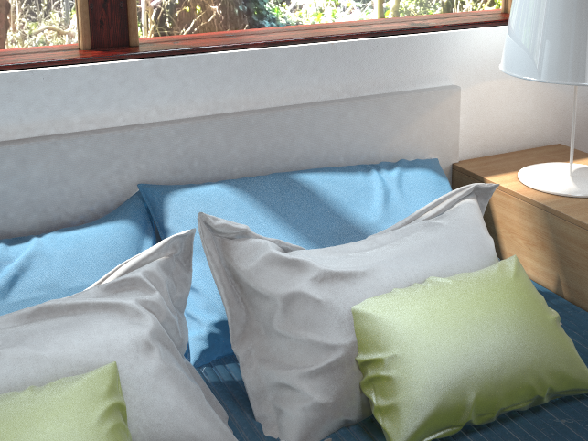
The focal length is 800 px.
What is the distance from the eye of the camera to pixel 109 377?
1419mm

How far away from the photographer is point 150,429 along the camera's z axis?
1.44m

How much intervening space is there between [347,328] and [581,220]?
0.73 m

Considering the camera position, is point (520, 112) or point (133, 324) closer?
point (133, 324)

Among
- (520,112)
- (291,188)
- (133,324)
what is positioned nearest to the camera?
(133,324)

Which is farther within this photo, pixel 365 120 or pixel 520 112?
pixel 520 112

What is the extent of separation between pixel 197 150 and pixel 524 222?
88 cm

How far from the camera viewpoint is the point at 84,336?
148 cm

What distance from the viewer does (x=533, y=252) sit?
2.13m

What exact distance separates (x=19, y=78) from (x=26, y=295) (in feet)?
1.66

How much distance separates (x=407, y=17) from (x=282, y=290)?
1.11 meters

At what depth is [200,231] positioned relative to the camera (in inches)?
64.6

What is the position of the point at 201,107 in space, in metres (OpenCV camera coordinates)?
(-0.24, -0.29, 2.02)

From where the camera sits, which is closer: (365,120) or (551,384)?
(551,384)

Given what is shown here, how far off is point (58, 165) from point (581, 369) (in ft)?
3.98

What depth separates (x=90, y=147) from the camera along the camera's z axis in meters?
1.89

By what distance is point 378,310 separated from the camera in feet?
5.21

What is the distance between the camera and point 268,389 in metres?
1.60

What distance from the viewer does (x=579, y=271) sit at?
199 cm

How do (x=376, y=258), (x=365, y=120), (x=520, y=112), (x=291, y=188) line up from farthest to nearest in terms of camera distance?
(x=520, y=112)
(x=365, y=120)
(x=291, y=188)
(x=376, y=258)

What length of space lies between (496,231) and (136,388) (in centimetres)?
119

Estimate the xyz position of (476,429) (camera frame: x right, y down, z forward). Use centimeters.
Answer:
(34, 38, 158)

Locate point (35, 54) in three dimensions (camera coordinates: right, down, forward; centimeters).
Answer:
(-64, -40, 191)
